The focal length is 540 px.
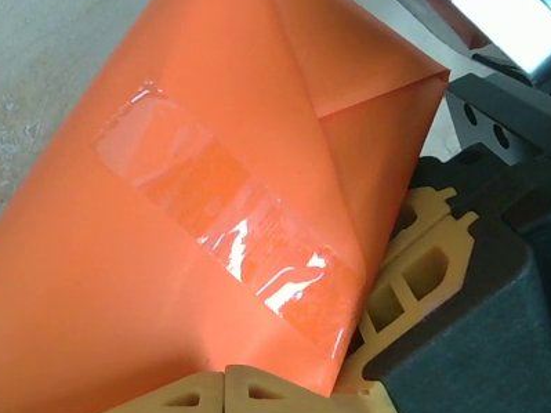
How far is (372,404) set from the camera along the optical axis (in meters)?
0.108

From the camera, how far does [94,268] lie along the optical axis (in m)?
0.084

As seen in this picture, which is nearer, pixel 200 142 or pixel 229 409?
pixel 229 409

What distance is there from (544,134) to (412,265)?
0.041m

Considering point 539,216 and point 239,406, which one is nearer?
point 239,406

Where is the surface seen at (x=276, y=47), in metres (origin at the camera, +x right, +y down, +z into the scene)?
(0.000, -0.033, 0.110)

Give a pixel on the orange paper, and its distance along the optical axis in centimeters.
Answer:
(44, 310), 8.0 centimeters

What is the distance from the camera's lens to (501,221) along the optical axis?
10.8 centimetres

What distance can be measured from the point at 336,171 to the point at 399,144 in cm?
2.0

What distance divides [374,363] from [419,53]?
7.3cm

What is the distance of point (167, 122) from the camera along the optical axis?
0.094 metres

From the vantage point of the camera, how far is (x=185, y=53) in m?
0.098

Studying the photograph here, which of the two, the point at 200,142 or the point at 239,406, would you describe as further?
the point at 200,142

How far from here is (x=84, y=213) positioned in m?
0.085

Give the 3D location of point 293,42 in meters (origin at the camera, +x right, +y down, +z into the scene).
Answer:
(0.004, -0.034, 0.113)

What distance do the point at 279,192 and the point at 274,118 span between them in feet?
0.049

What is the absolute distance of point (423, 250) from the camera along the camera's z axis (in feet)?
0.389

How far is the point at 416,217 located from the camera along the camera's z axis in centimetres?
12.9
